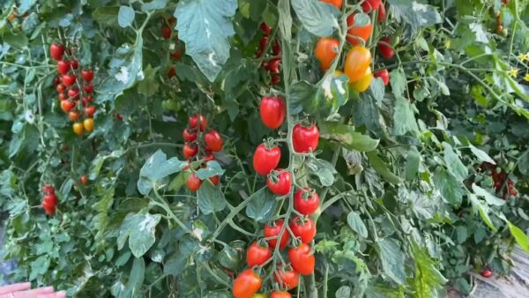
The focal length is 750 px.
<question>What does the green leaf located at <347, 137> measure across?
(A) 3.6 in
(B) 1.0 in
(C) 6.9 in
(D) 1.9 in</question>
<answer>B</answer>
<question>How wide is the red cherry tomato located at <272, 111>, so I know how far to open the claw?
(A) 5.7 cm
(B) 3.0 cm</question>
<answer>B</answer>
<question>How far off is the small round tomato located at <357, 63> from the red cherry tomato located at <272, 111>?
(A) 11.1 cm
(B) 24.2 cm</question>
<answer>A</answer>
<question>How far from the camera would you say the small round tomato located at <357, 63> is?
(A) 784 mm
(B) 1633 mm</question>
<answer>A</answer>
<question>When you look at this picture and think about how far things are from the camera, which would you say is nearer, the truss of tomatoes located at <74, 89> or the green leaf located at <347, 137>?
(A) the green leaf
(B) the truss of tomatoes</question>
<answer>A</answer>
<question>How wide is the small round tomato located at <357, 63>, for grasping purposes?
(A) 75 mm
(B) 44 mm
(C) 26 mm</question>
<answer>C</answer>
